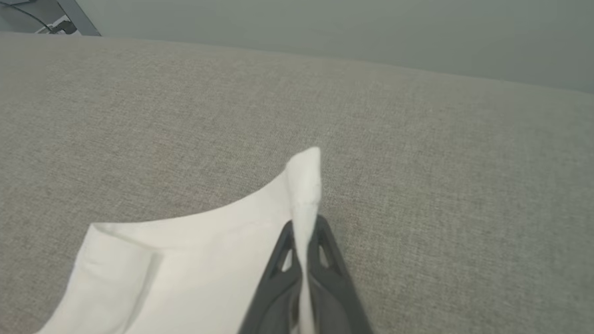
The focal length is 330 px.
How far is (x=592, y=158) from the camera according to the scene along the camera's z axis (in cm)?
14.7

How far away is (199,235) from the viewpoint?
153 mm

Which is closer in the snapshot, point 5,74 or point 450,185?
point 450,185

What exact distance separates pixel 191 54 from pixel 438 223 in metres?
0.21

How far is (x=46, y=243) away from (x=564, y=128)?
271 mm

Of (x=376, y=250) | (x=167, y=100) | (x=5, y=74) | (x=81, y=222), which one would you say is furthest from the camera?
(x=5, y=74)

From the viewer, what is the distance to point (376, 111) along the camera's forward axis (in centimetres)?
18.7

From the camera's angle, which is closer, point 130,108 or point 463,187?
point 463,187

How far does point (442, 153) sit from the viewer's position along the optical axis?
0.529ft

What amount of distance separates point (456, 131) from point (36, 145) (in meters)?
0.26

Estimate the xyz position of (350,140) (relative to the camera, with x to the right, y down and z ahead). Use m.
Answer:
(0.028, -0.014, 0.175)

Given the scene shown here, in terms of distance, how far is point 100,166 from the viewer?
0.20 metres

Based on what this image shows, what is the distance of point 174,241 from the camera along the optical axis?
0.15 metres

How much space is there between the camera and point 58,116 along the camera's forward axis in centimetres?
23.6

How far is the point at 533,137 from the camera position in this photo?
6.28 inches

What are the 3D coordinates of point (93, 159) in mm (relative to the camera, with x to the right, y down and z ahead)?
(-124, -4, 200)

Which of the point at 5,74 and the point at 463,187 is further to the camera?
the point at 5,74

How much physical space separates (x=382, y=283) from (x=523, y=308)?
5.1 cm

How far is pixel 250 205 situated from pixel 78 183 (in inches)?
4.35

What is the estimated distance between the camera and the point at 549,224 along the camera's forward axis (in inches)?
5.16

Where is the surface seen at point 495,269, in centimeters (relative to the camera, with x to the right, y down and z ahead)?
(7.8, 4.0, 12.3)

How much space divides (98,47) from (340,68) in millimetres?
218

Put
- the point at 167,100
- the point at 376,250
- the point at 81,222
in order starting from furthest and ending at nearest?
the point at 167,100 > the point at 81,222 > the point at 376,250
